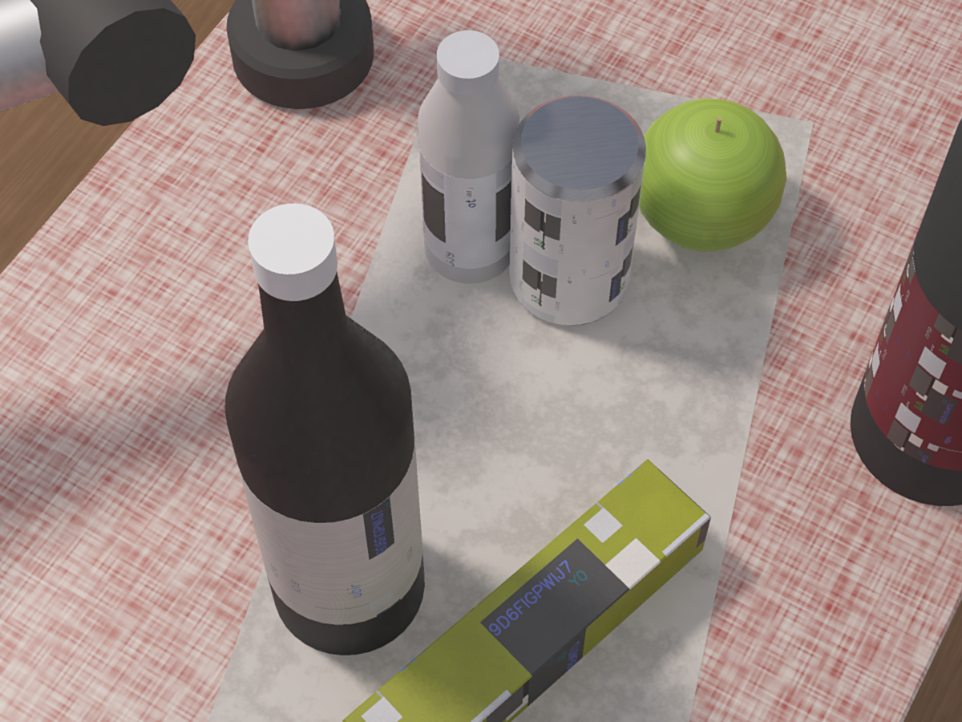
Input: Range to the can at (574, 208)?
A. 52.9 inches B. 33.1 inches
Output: B
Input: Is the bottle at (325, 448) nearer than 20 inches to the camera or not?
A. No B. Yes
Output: A
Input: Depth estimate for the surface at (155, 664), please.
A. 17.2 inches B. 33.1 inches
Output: B
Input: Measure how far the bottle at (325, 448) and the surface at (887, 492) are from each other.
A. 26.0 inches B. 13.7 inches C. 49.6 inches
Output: B
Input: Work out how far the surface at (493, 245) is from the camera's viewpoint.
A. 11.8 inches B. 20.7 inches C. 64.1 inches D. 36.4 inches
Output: D
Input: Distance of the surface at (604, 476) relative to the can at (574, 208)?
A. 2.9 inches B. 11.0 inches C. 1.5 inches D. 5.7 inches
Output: D
